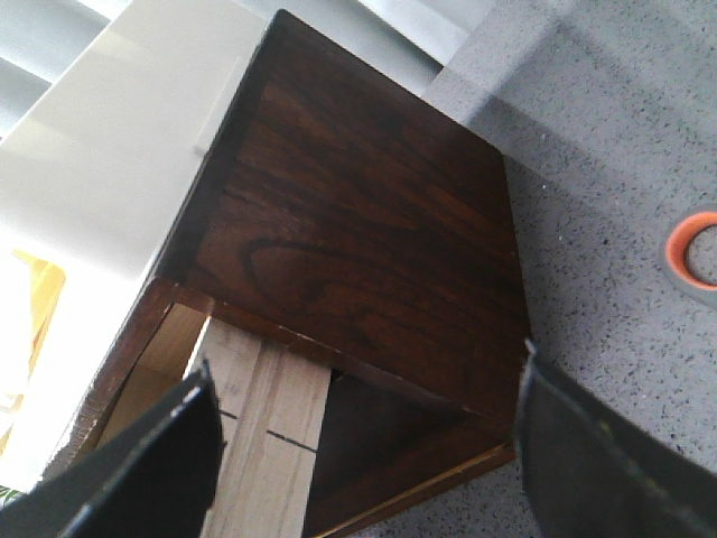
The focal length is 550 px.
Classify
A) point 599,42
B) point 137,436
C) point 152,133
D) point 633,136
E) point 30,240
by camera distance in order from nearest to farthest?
point 137,436 < point 30,240 < point 152,133 < point 633,136 < point 599,42

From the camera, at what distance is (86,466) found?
0.079 m

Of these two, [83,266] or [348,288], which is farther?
[348,288]

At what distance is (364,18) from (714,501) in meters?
0.680

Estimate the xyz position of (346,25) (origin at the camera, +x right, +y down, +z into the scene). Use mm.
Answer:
(-10, -279, 671)

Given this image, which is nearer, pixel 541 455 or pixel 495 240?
pixel 541 455

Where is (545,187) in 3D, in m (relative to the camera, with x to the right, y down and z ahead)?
(0.148, -0.053, 0.431)

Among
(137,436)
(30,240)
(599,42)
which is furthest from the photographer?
(599,42)

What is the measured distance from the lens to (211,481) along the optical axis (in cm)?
11.1

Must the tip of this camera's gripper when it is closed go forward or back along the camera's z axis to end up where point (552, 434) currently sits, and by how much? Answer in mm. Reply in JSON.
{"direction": "back", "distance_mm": 22}

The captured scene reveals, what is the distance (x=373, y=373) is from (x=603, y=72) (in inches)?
12.61

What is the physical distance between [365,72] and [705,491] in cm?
37.1

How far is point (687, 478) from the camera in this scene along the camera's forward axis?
0.229 feet

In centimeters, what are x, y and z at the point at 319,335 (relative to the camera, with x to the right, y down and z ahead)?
(-1.6, 3.6, 24.7)

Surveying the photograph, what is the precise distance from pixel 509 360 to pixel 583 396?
0.820 feet

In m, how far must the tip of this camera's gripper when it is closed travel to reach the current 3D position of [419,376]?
0.162

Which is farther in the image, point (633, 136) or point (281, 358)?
point (633, 136)

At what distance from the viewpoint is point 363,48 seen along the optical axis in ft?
2.269

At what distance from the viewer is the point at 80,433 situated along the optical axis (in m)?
0.281

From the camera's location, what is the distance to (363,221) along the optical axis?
12.03 inches

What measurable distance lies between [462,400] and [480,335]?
0.052 m

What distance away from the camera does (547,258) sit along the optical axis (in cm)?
39.2

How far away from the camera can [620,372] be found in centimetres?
30.0

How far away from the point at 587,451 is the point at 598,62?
17.16 inches

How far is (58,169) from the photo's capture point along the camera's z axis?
22.0cm

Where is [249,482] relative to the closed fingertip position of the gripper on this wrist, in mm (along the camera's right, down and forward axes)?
(-42, 52, 89)

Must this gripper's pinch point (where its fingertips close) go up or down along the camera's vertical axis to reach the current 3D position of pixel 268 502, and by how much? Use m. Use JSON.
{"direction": "down", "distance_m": 0.060}
